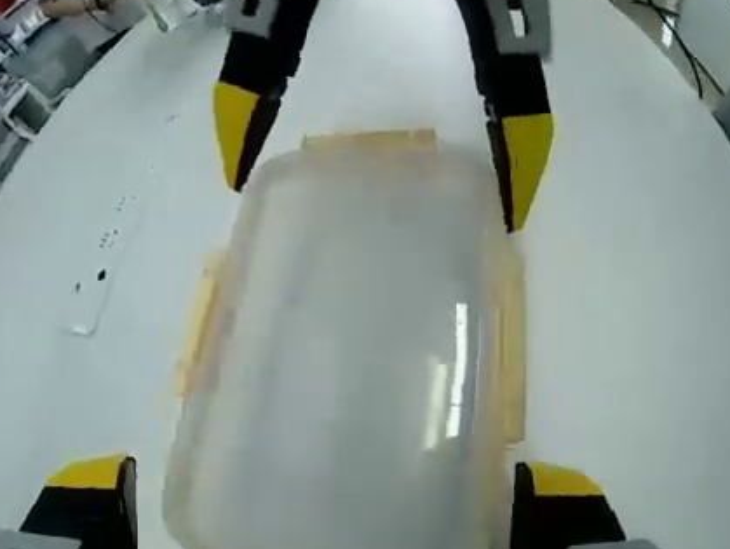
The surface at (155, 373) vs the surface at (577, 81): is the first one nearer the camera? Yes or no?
yes
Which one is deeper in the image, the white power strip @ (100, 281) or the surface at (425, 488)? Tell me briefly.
The white power strip @ (100, 281) lies farther out.
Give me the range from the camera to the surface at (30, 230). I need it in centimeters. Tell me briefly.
About 35.6 cm.
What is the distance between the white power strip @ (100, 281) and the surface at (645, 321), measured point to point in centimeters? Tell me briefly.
roughly 40.1 cm
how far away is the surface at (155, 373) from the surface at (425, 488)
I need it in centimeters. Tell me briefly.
About 17.9 cm, straight-line.
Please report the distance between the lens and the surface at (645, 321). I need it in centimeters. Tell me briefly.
Looks like 16.2 cm.
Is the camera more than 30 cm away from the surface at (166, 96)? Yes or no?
yes
